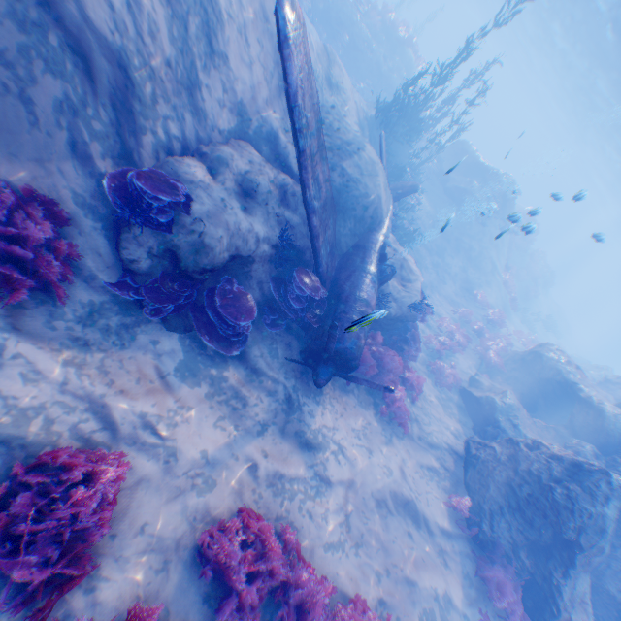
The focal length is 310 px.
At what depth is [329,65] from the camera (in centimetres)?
1143

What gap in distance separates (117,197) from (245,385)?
420 centimetres

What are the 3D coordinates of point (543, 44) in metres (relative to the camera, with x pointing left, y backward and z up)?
(-23.73, -31.58, 27.09)

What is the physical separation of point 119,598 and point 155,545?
23.4 inches

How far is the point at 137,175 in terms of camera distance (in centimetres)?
505

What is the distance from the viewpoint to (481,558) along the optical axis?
834 centimetres

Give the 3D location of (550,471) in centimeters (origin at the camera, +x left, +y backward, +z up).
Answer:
(-630, -815, -421)

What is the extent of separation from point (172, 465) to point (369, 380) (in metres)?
4.52

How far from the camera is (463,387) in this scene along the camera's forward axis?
14039mm

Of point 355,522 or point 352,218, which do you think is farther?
point 352,218

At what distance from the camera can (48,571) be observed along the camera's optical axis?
129 inches

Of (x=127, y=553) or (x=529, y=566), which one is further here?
(x=529, y=566)

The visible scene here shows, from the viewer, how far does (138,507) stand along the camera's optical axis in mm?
4297

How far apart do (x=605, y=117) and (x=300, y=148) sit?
38.1 meters

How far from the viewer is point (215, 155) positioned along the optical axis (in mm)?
6742

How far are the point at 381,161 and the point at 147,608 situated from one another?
44.0 ft

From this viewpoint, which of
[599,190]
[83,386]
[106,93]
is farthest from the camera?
[599,190]

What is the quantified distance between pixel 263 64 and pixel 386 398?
32.0ft

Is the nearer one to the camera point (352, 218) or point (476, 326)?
point (352, 218)

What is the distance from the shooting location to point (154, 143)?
5863mm

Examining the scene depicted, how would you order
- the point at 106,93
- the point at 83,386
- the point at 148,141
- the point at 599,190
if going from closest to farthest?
the point at 83,386 < the point at 106,93 < the point at 148,141 < the point at 599,190

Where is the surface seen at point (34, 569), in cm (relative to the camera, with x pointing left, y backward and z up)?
(283, -319, -265)

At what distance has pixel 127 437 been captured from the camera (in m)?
4.66
